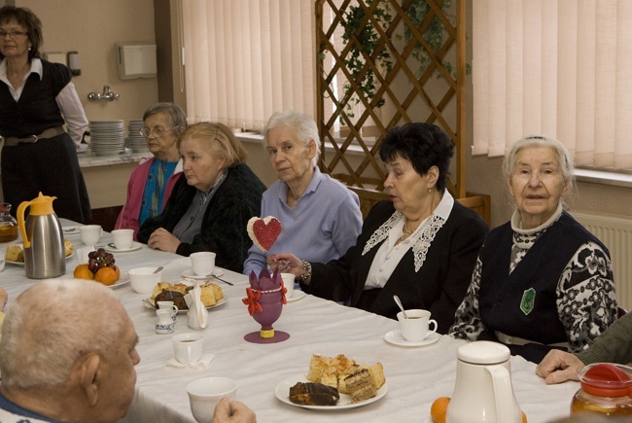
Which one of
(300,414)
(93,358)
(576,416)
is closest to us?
(576,416)

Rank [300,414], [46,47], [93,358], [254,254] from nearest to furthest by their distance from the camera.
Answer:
[93,358], [300,414], [254,254], [46,47]

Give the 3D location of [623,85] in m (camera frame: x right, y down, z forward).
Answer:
(1.32, -0.54, 3.67)

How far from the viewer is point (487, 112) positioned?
4.32m

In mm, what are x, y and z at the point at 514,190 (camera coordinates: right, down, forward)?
(548, -59, 2357)

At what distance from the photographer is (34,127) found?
4.84 m

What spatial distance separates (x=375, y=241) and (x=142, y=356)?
984 mm

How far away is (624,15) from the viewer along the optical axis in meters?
3.61

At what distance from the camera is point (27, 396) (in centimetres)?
128

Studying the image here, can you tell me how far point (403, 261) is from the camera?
2.67 metres

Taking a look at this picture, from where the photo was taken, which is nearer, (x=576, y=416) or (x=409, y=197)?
(x=576, y=416)

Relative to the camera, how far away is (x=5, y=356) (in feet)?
4.21

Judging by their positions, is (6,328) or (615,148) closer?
(6,328)

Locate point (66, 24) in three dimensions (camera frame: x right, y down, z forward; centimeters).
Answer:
(-182, -137, 626)

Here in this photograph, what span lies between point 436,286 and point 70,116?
3.04 meters

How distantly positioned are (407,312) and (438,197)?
2.38 ft

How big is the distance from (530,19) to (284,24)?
6.71ft

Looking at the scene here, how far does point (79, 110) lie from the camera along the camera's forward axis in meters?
4.96

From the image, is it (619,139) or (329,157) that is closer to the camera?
(619,139)

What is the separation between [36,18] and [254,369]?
3.38m

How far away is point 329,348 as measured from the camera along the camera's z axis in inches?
81.9

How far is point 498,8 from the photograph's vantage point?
417cm

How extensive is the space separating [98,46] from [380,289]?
4.37m
